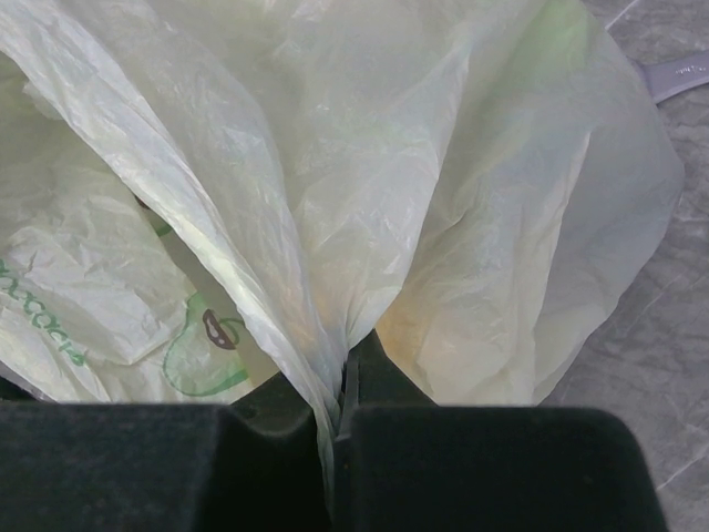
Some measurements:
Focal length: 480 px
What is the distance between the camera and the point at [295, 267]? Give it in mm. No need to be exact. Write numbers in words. One hundred eleven millimetres.
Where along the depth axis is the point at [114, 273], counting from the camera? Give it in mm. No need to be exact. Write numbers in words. Two hundred eleven millimetres.
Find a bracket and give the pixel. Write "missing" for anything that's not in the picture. missing
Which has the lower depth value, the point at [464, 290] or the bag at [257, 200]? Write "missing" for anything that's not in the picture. The bag at [257, 200].
